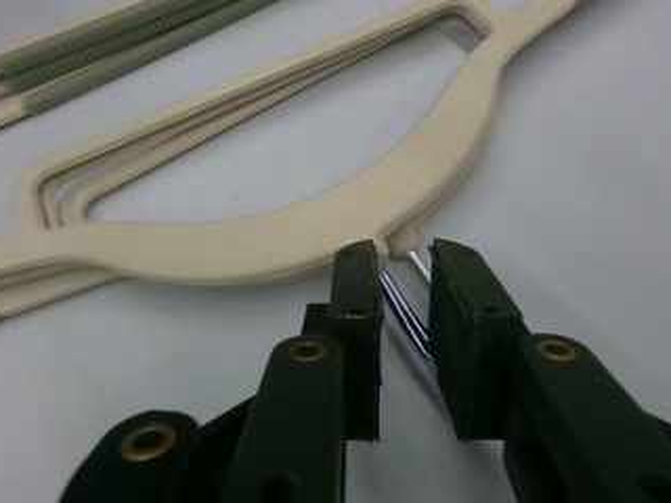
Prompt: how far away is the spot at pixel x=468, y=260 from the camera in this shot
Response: Around 85 mm.

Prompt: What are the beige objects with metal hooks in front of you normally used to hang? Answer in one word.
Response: Clothes

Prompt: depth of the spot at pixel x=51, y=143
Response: Its depth is about 156 mm.

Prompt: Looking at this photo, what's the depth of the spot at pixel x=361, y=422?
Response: Roughly 76 mm.

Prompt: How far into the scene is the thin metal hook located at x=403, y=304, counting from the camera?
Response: Its depth is about 95 mm.

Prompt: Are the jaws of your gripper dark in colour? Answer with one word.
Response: Yes

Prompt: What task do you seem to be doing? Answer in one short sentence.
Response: I seem to be picking up a hanger by its metal hook.

